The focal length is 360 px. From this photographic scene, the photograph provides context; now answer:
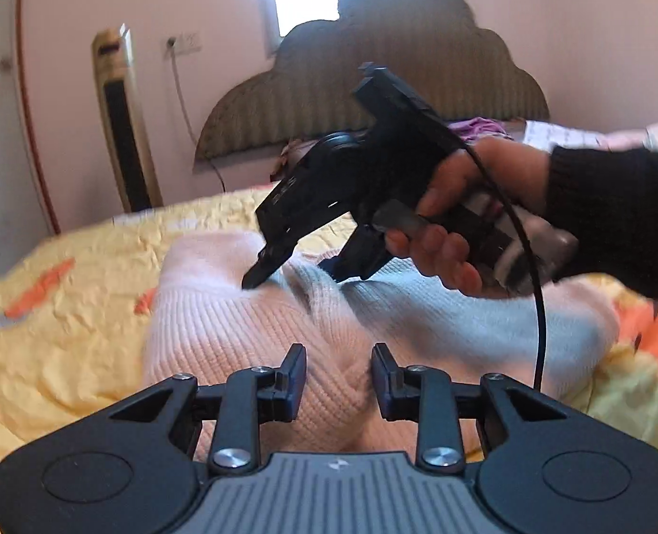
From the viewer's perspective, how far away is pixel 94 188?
1.29 m

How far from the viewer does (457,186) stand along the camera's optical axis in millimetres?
186

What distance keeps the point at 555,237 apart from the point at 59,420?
378 mm

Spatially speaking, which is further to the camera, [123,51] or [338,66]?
[338,66]

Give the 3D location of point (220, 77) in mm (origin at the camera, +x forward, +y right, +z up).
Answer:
(1298, -458, 793)

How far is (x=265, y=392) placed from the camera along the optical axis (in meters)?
0.10

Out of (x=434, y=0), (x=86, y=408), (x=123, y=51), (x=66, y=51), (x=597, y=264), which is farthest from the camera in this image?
(x=434, y=0)

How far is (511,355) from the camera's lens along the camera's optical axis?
0.20 m

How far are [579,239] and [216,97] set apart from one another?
1.48m

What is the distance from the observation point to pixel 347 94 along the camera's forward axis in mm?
1470

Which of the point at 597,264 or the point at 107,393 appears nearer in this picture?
the point at 597,264

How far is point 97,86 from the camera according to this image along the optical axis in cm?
78.8

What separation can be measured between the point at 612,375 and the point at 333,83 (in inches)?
60.53

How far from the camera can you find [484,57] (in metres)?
1.60

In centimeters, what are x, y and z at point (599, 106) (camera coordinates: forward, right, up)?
(151.9, 161.0, 96.4)

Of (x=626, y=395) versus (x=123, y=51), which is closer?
(x=626, y=395)

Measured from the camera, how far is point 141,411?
79 millimetres

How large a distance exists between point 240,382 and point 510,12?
94.24 inches

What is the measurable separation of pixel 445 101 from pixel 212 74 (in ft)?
3.74

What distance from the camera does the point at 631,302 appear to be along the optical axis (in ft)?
0.82

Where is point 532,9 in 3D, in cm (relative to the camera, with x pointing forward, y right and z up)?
(153.4, 127.3, 163.5)

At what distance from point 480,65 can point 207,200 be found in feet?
5.57

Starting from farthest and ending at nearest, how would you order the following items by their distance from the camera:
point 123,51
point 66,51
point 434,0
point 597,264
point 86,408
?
point 434,0 > point 66,51 > point 123,51 > point 86,408 > point 597,264
